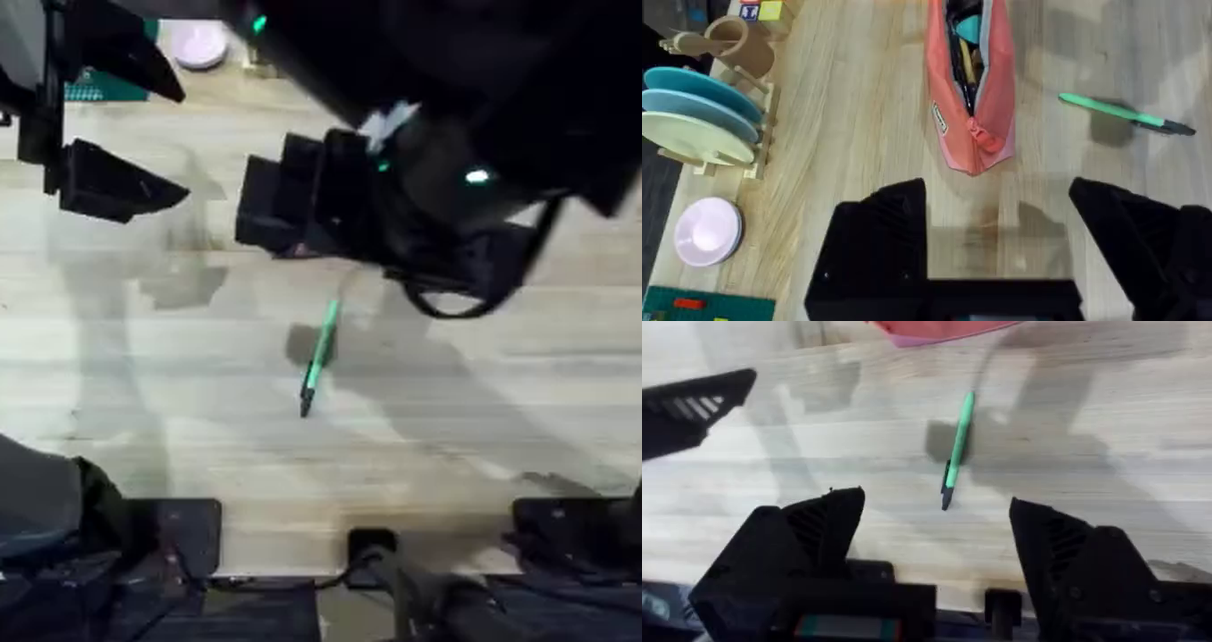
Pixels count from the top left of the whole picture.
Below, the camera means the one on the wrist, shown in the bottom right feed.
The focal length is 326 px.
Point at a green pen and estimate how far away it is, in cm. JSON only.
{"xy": [956, 448], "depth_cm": 37.7}
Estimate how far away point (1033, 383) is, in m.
0.339
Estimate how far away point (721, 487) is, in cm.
48.0
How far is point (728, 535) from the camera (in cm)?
51.0
